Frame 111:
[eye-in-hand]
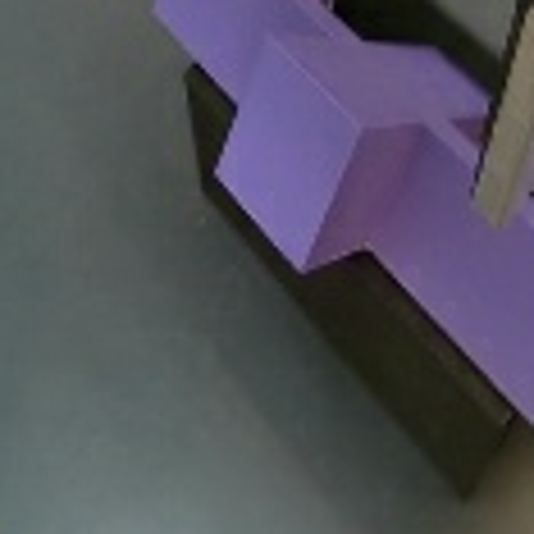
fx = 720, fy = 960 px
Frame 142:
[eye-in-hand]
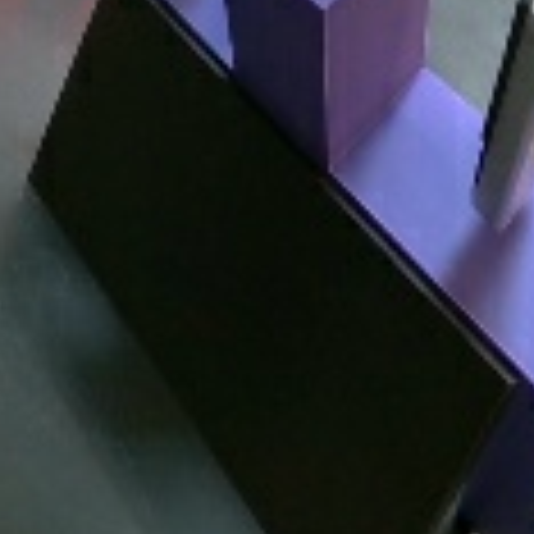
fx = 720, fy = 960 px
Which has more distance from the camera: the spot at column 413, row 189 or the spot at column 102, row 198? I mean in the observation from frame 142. spot at column 102, row 198
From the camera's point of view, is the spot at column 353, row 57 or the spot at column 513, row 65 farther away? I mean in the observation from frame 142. spot at column 353, row 57
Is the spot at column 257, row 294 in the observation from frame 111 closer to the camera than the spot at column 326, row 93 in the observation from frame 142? No
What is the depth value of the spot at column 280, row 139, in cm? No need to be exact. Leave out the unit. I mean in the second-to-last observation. 17
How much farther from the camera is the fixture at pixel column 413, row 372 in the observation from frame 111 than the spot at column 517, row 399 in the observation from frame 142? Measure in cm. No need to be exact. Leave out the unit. 7
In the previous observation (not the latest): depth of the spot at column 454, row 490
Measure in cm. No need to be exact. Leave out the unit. 22
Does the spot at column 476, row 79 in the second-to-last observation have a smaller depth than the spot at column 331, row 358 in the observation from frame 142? No
